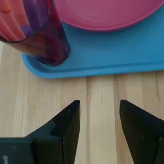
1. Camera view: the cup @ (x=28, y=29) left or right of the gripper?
Left.
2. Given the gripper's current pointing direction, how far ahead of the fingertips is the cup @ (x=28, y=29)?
Roughly 17 cm.
